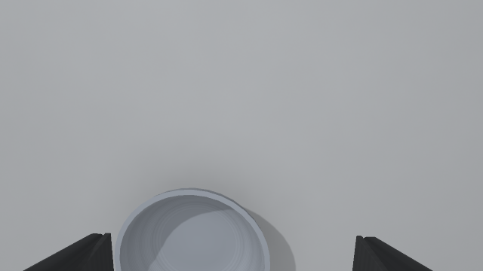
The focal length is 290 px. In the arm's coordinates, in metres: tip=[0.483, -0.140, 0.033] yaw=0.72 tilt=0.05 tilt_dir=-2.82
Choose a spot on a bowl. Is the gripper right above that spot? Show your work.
Bowl: at (191, 235)
Where the gripper would land: (241, 184)
Error right in the picture ≈ -0.031 m
Error up in the picture ≈ -0.033 m
Picture right, in the arm's axes = (cos(yaw), sin(yaw)) = (cos(0.72), sin(0.72)) = (0.752, 0.659)
Picture up, in the arm's axes = (-sin(yaw), cos(yaw)) = (-0.659, 0.752)
Move = error right × picture right + error up × picture up = -0.031 × (0.752, 0.659) + (-0.033) × (-0.659, 0.752) = (-0.002, -0.045) m
Goal = tip + move = (0.483, -0.140) + (-0.002, -0.045) = (0.481, -0.185) m
Distance to move = √((-0.002)² + (-0.045)²) = 0.045 m
Lined up (within 0.02 m)? 0.045 ≥ 0.02, so no
